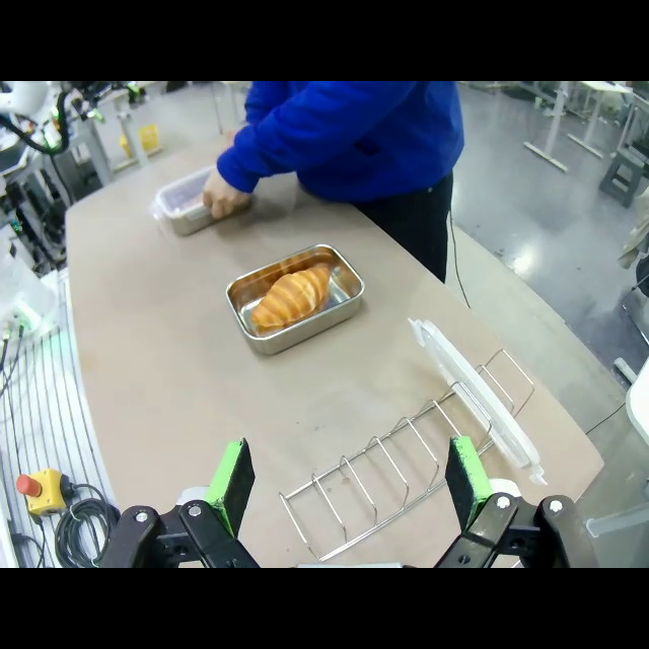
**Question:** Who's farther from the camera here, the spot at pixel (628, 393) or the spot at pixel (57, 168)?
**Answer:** The spot at pixel (57, 168), I'd say.

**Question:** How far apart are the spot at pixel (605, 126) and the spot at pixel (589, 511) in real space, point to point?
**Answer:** Approximately 462.1 centimetres.

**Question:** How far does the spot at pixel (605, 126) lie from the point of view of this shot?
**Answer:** It's roughly 309.7 centimetres from the lens.

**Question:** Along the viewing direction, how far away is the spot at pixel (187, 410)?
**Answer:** The spot at pixel (187, 410) sits about 48.3 centimetres away.

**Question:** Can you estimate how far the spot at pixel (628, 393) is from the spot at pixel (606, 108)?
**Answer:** approx 454.6 centimetres

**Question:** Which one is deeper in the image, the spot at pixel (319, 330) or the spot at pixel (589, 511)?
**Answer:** The spot at pixel (589, 511) is the more distant one.

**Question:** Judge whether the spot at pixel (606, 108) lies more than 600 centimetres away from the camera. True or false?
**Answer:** False.

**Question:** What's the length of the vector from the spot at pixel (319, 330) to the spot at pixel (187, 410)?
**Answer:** Best guess: 22.3 centimetres.

